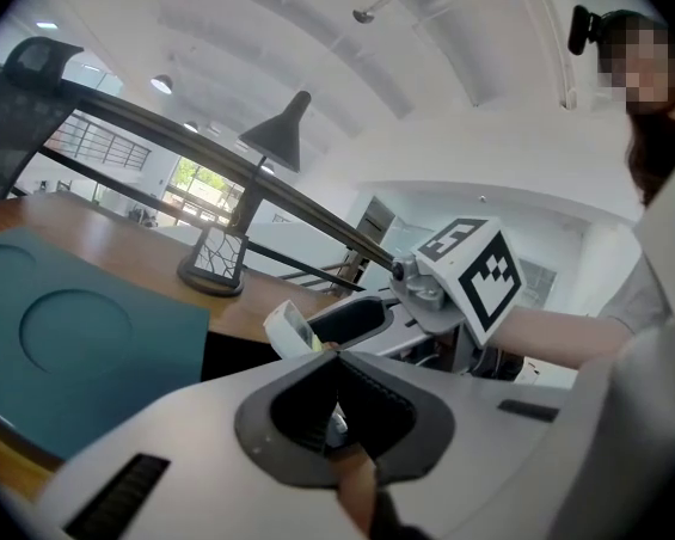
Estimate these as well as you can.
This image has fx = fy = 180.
<question>Is the distance from the camera to point <458, 166> smaller than the distance from the camera to the container at <288, 330>?
A: No
B: Yes</question>
<answer>A</answer>
<question>Out of point <172, 194> and point <178, 245>, which one is the farther away?
A: point <178, 245>
B: point <172, 194></question>
<answer>B</answer>
<question>how far the container at <288, 330> from point <458, 166>
A: 3.38 m
B: 2.35 m
C: 4.87 m</question>
<answer>B</answer>
<question>Given point <330, 331> and point <325, 196>, return the one farther from the camera.
A: point <330, 331>
B: point <325, 196></question>
<answer>B</answer>
